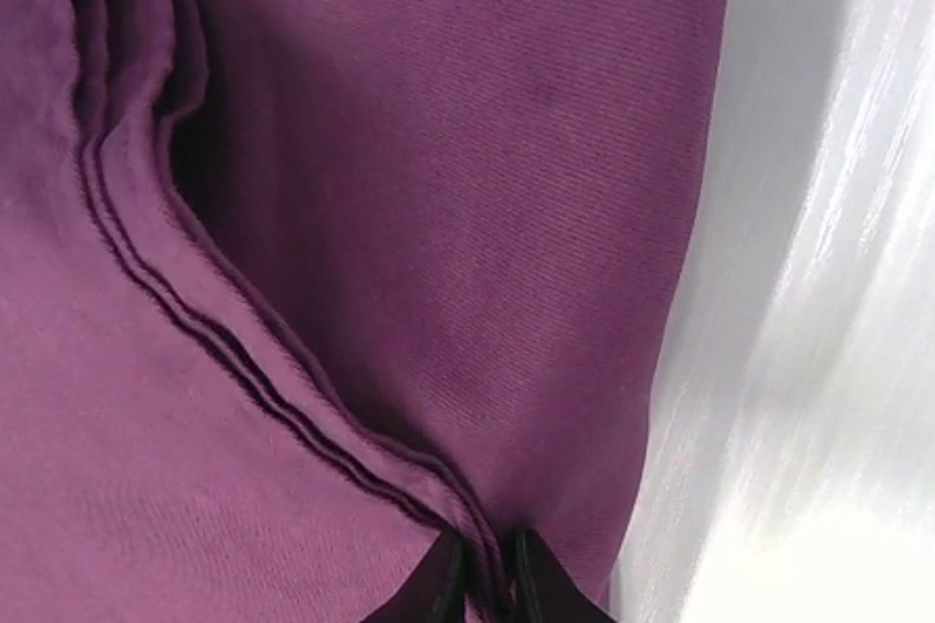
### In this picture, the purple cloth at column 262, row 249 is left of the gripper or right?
Left.

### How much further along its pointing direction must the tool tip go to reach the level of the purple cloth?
Approximately 4.1 centimetres.

